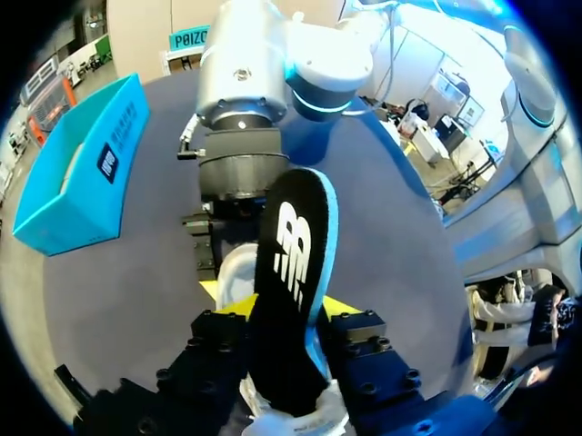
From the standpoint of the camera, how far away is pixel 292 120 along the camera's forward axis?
39.3 cm

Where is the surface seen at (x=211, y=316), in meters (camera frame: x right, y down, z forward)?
(-0.040, 0.048, 0.084)

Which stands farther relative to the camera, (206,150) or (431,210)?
(431,210)

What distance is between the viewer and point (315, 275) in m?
0.082

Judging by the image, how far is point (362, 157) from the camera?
37.7 centimetres

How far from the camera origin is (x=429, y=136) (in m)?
1.596

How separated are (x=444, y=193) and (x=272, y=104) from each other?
1.325 m

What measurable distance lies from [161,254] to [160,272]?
0.088ft

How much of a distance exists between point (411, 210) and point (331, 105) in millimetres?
263

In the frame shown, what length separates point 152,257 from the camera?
0.227 m

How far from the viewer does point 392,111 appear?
1.979 meters

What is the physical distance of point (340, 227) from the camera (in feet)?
0.971

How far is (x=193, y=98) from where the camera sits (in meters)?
0.394

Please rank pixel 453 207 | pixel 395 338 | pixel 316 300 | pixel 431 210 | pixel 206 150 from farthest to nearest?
pixel 453 207 > pixel 431 210 > pixel 395 338 > pixel 206 150 > pixel 316 300

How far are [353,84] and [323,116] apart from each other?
0.325 feet

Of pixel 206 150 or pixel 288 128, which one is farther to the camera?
pixel 288 128

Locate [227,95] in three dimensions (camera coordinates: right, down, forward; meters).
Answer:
(-0.052, -0.108, 0.132)

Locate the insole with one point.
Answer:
(291, 273)
